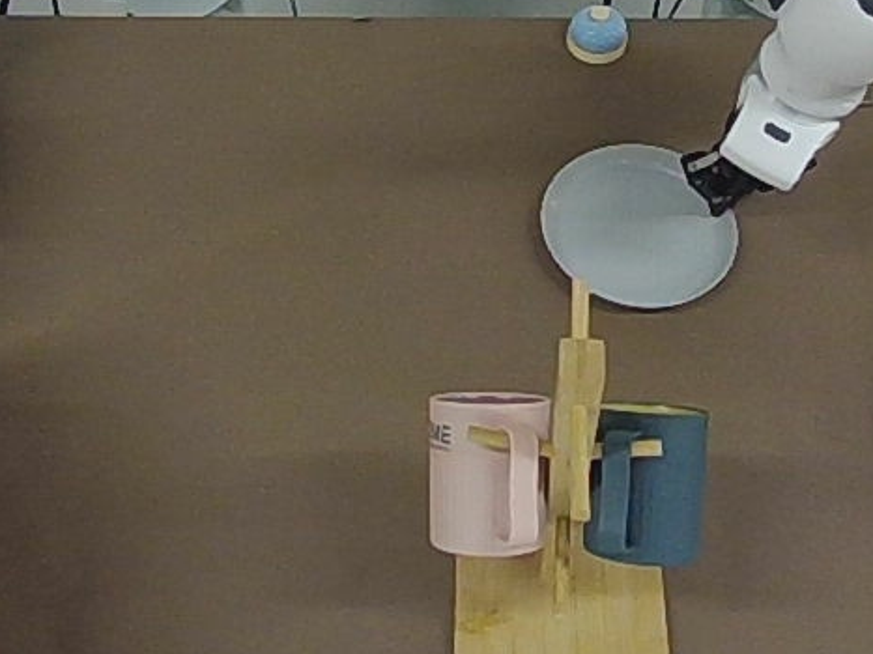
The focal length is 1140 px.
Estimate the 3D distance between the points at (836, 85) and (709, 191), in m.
0.21
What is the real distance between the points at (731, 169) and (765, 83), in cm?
12.7
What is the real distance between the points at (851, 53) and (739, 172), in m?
0.21
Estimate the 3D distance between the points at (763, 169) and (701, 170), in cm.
12.4
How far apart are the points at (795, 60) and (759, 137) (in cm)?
6.9
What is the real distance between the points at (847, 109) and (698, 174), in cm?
16.2
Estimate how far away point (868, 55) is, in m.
0.82
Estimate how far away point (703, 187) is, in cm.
102.7
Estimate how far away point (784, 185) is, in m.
0.90
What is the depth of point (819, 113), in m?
0.88
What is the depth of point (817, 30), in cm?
82.0
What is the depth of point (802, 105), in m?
0.88
